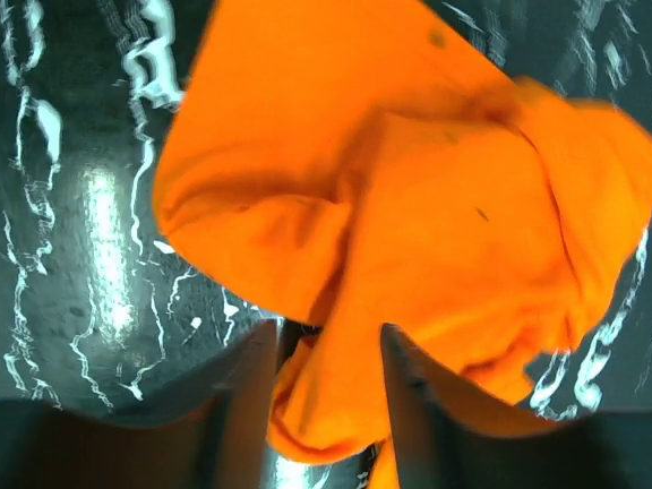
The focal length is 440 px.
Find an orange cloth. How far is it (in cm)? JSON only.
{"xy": [359, 176], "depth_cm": 22.8}
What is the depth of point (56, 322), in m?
0.239
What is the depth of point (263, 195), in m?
0.233
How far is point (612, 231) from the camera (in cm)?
25.4
